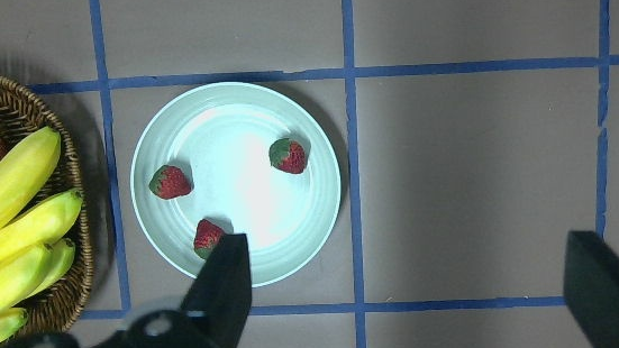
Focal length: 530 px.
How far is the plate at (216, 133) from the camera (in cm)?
50.0
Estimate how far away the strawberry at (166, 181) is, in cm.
50.0
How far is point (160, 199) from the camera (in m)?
0.510
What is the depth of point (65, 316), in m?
0.507
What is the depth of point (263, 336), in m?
0.540
